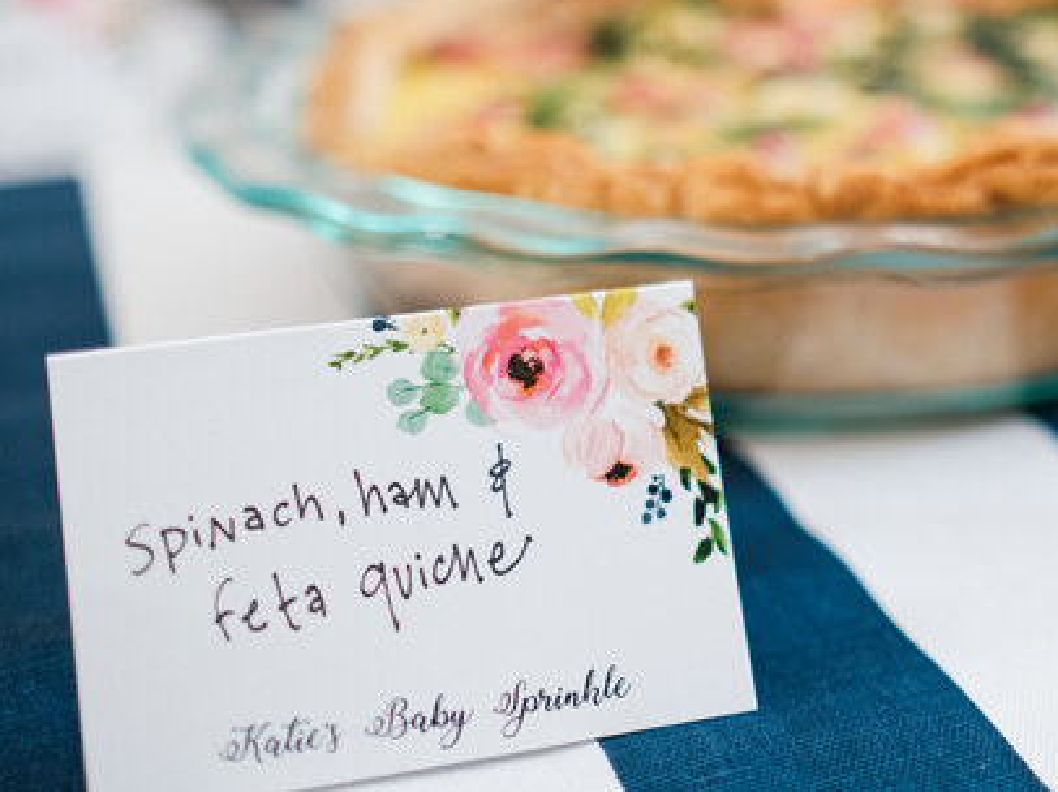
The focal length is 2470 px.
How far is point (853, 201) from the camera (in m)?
0.431
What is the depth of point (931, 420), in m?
0.452
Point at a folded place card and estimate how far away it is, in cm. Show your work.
Position in the image: (392, 545)
Endpoints: (74, 603), (720, 488)
Size in pixels = sqrt((720 - 74)^2 + (603 - 488)^2) = 656 px
True size: about 9.6 cm
Distance from the camera = focal length * true size / size in pixels = 2470 * 9.6 / 656 = 36.1 cm
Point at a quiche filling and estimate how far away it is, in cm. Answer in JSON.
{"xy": [783, 76], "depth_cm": 57.0}
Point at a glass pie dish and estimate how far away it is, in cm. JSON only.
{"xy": [861, 280], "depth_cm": 41.9}
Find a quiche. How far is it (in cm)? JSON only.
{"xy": [840, 79], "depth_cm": 56.6}
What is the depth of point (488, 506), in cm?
36.3
